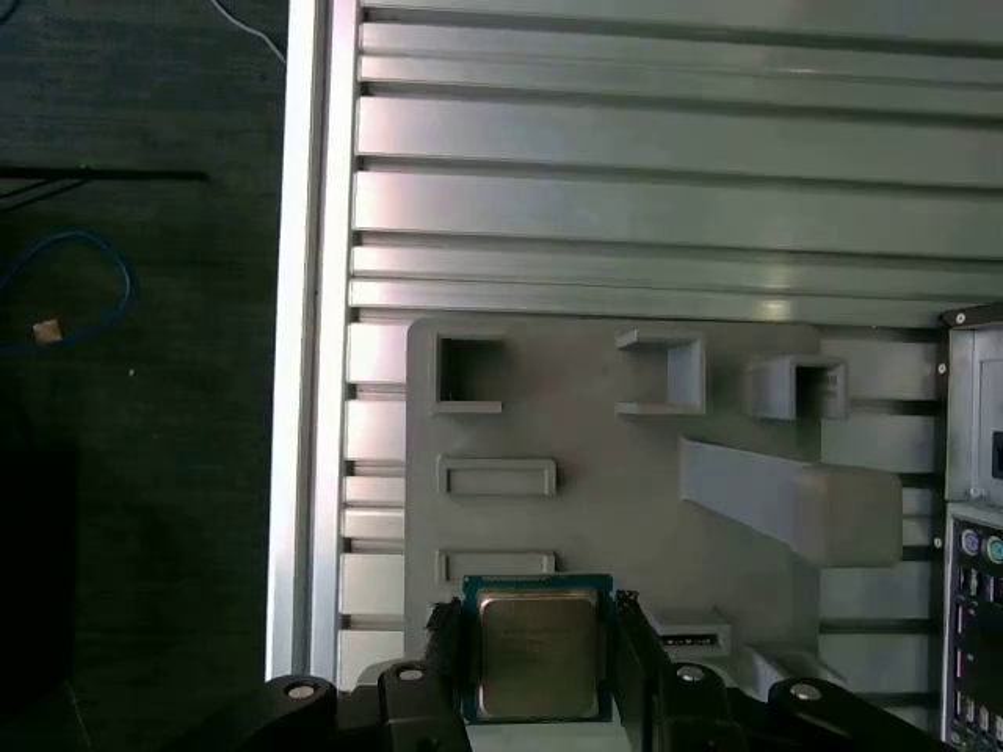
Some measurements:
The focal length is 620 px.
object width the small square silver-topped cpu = 2.9 cm
